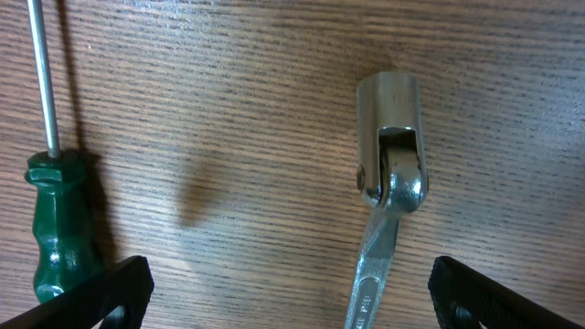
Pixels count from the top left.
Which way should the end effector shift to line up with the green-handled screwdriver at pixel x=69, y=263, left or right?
I'd say left.
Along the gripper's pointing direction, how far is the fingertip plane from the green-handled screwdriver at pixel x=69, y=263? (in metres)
Still 0.006 metres.
